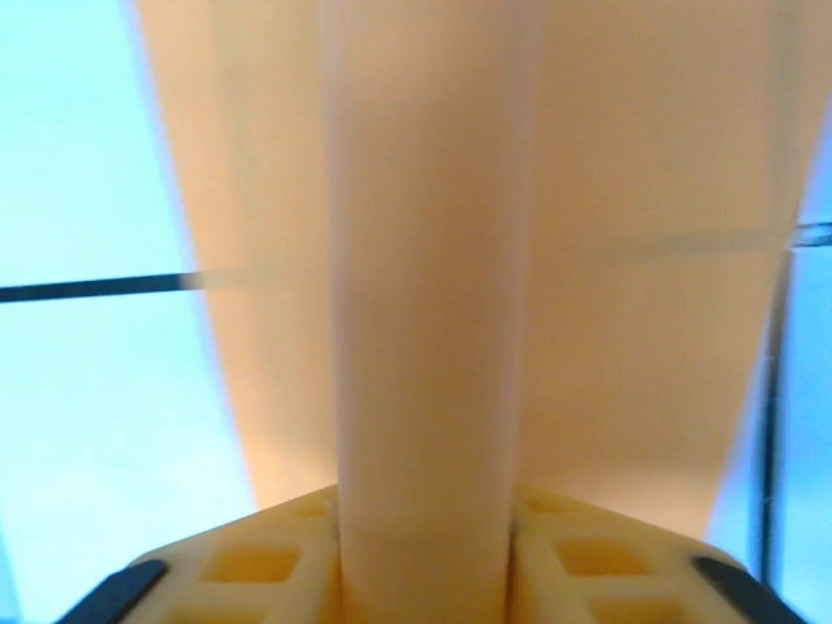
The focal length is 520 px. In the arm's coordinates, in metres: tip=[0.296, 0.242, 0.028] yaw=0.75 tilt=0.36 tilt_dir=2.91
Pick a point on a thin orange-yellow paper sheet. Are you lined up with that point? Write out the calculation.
Thin orange-yellow paper sheet: at (680, 109)
Going straight down, the gripper lands at: (426, 507)
Error right in the image ≈ 0.043 m
Error up in the image ≈ 0.069 m
Image right, in the arm's axes = (cos(yaw), sin(yaw)) = (cos(0.75), sin(0.75)) = (0.732, 0.682)
Image up, in the arm's axes = (-sin(yaw), cos(yaw)) = (-0.682, 0.732)
Move = error right × image right + error up × image up = 0.043 × (0.732, 0.682) + 0.069 × (-0.682, 0.732) = (-0.016, 0.080) m
New position = tip + move = (0.296, 0.242) + (-0.016, 0.080) = (0.280, 0.322) m
Length of the move = √((-0.016)² + 0.080²) = 0.082 m
Lined up (within 0.02 m)? 0.082 ≥ 0.02, so no
